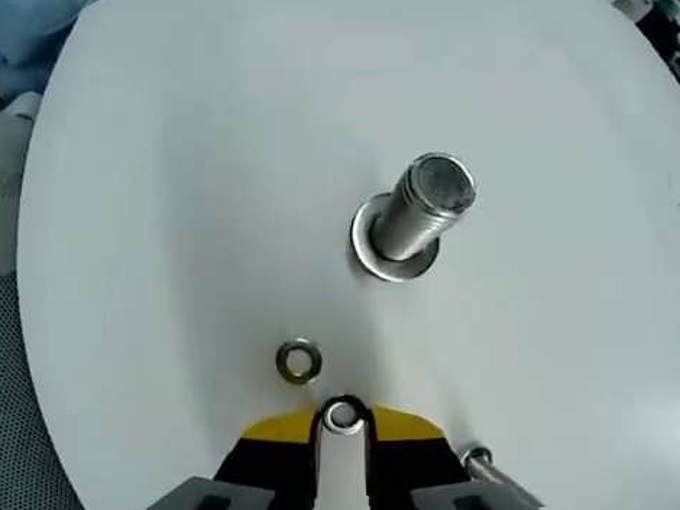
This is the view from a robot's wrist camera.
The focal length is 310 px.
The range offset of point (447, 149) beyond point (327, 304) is 0.8 inches.
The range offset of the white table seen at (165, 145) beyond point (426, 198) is 2.7 inches.
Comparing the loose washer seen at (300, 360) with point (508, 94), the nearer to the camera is the loose washer seen at (300, 360).
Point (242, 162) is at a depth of 5.5 inches.
